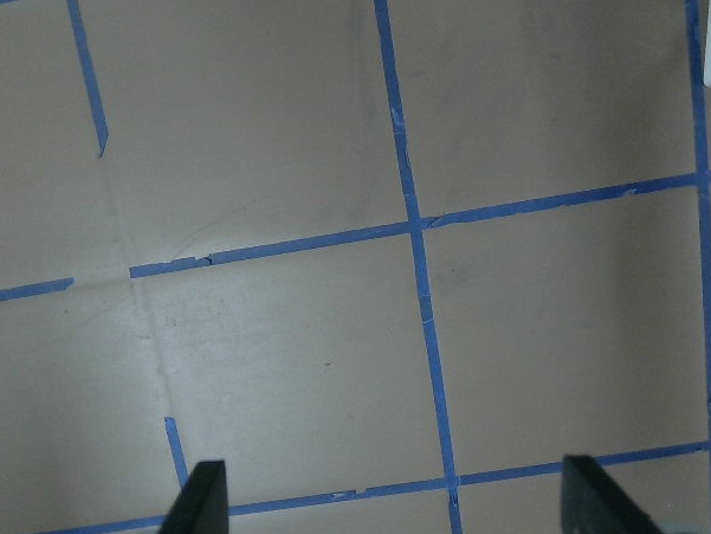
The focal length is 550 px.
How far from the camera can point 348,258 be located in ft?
1.55

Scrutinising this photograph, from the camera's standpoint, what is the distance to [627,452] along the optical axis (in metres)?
0.50

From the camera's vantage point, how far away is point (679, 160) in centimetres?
45.0

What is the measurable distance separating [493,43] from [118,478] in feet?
1.67

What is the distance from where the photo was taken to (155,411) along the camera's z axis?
502 millimetres

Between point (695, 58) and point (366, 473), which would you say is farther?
point (366, 473)

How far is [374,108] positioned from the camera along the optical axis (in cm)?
44.8

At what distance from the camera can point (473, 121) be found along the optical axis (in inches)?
17.65

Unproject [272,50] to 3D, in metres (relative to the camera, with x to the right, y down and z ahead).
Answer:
(-0.066, -0.174, 0.442)

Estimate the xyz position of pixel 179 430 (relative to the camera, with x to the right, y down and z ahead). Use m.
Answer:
(-0.163, 0.151, 0.505)

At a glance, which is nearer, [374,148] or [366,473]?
[374,148]

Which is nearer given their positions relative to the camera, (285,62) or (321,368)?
(285,62)

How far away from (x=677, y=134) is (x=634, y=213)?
0.07 metres

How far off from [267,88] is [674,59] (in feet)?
1.06

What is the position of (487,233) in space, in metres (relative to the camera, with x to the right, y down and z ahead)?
(0.111, -0.028, 0.465)

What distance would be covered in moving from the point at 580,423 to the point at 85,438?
45.4 cm

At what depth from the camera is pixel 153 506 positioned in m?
0.52

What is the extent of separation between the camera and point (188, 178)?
462mm

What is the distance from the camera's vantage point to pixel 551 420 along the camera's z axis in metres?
0.49

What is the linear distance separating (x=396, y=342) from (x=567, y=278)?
6.11 inches

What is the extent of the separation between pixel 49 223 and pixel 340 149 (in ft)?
0.85
